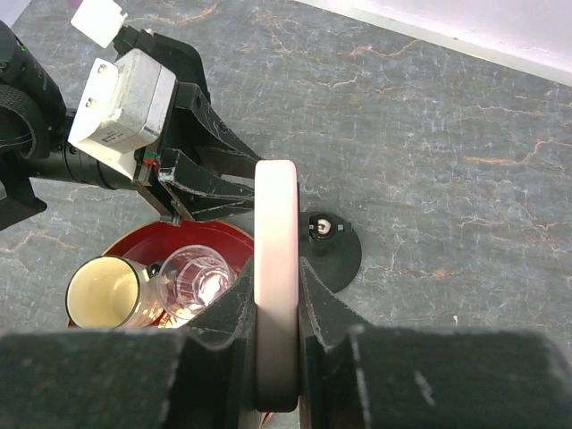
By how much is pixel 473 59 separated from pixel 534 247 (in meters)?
0.292

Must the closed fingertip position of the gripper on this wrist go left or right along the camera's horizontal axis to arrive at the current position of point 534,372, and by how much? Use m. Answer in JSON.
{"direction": "right", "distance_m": 0.025}

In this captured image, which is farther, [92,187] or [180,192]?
[92,187]

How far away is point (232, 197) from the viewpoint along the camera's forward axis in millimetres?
268

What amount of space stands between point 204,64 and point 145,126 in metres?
0.455

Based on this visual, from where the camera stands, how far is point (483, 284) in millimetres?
442

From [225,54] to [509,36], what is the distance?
0.437 metres

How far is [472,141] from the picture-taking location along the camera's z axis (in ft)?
1.617

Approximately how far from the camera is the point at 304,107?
532 mm

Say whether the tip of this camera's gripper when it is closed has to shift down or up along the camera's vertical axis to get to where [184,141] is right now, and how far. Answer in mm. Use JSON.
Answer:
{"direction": "up", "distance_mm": 74}

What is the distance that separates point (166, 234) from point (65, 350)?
1.574ft

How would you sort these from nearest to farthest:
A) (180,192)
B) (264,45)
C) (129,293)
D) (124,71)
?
1. (124,71)
2. (180,192)
3. (129,293)
4. (264,45)

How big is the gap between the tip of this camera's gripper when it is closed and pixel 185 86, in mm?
150

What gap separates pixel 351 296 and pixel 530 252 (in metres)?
0.238

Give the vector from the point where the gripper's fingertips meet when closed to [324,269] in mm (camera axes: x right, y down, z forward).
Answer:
(54, 50, 305)

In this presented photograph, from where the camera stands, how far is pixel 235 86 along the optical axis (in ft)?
1.817

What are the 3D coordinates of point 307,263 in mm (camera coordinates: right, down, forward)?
(9, 18, 133)

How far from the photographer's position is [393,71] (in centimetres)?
53.4

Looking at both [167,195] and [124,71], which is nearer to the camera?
[124,71]

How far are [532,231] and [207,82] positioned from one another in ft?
1.697

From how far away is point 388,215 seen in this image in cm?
47.7

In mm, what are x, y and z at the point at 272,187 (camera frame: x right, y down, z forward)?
(-3, -8, 98)

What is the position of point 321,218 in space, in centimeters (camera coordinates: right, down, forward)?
(3.2, 0.3, 30.5)

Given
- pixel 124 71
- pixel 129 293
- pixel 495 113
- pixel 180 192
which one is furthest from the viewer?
pixel 495 113

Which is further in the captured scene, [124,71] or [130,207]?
[130,207]

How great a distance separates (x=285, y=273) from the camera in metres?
0.094

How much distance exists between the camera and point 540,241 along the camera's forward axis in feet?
1.474
